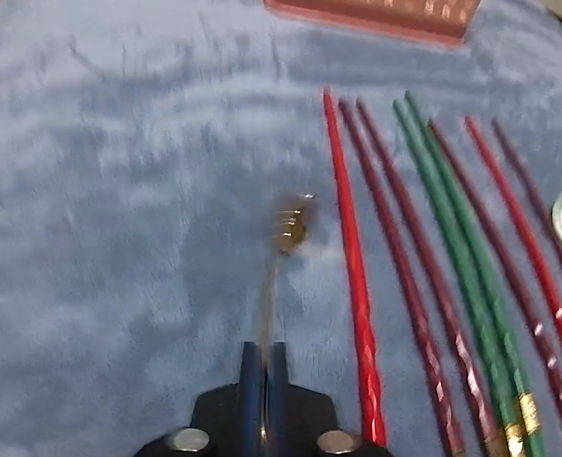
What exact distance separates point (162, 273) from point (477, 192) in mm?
186

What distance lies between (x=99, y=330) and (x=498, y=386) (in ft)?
0.563

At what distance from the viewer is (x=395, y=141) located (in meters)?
0.251

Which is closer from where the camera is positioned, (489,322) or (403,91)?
(489,322)

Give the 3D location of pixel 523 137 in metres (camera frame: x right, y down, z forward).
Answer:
(0.184, -0.070, 0.290)

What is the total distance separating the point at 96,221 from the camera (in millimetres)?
175

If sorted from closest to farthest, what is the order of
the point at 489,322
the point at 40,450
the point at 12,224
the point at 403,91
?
the point at 40,450 < the point at 12,224 < the point at 489,322 < the point at 403,91

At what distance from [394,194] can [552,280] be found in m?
0.111

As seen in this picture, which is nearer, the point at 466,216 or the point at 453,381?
the point at 453,381

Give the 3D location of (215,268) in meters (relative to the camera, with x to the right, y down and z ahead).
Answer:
(-0.027, 0.016, 0.178)

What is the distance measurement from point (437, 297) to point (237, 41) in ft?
0.682

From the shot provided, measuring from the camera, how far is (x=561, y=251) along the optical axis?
23.3 cm

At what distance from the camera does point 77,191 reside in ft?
0.594

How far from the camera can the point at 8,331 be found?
14.2 cm

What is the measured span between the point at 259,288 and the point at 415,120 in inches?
6.30

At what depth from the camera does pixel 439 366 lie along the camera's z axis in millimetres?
173

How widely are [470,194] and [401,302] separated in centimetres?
9.2

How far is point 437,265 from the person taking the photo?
0.663 feet

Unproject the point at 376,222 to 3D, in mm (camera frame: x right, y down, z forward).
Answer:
(47, -3, 213)

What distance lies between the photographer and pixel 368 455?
74 mm

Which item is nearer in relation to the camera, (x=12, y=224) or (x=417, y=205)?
(x=12, y=224)

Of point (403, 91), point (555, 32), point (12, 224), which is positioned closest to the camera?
point (12, 224)

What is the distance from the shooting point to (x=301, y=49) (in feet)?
0.952
